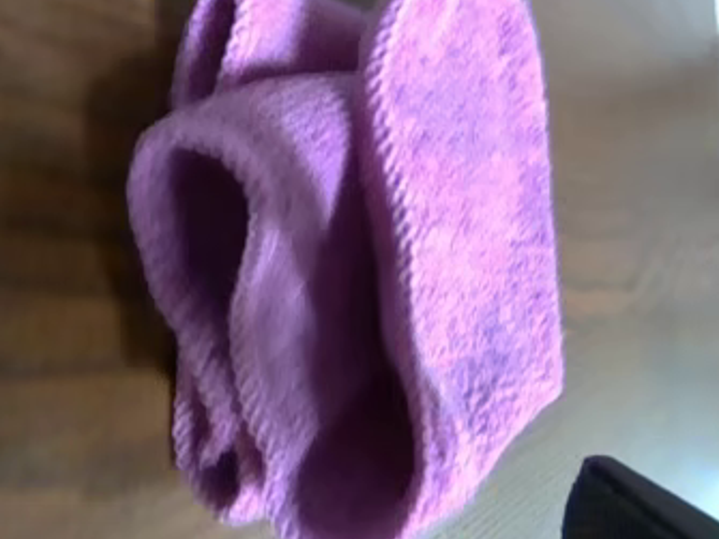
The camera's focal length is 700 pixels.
The lateral correction needed for the doubled terry is to the right.
To be level with the doubled terry, the gripper must still advance 1.5 in.
